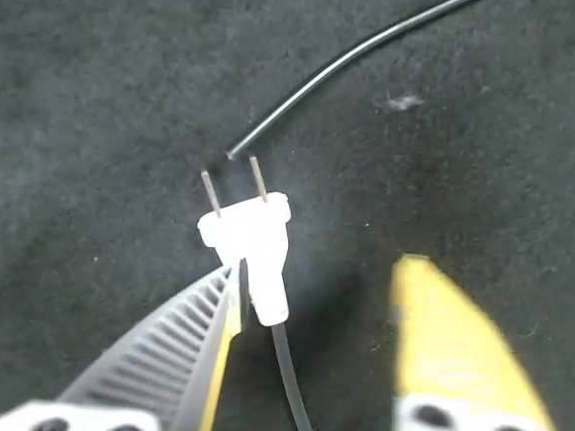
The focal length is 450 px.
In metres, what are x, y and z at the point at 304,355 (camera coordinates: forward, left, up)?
(0.153, -0.006, -0.047)

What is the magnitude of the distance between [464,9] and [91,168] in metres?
0.11

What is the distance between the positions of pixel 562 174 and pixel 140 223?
0.13 meters

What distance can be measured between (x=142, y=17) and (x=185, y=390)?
0.09 meters

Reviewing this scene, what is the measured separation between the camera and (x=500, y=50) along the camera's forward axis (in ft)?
0.43

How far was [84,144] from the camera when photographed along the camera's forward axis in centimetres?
11.3

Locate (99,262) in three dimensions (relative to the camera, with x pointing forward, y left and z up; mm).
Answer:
(125, 53, -13)

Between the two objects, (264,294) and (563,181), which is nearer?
(264,294)

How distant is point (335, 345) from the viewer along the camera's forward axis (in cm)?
15.4

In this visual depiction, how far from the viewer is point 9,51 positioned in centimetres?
10.2

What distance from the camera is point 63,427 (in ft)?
0.23

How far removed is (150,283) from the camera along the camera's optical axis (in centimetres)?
13.1

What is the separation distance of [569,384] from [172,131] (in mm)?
183

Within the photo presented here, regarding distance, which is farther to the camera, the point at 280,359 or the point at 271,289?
the point at 280,359

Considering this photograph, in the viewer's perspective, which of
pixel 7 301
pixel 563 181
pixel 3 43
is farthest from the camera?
pixel 563 181

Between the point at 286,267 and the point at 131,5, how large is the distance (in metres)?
0.08

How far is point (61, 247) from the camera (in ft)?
0.40

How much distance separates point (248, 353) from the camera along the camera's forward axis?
147 mm

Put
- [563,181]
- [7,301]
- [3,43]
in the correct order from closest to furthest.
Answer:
[3,43] → [7,301] → [563,181]

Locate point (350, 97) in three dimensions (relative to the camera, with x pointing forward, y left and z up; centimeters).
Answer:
(12.5, -1.7, 3.3)

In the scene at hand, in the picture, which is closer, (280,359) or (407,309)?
(407,309)

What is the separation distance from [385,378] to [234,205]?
8.7 centimetres

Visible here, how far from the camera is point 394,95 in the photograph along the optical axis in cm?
12.7
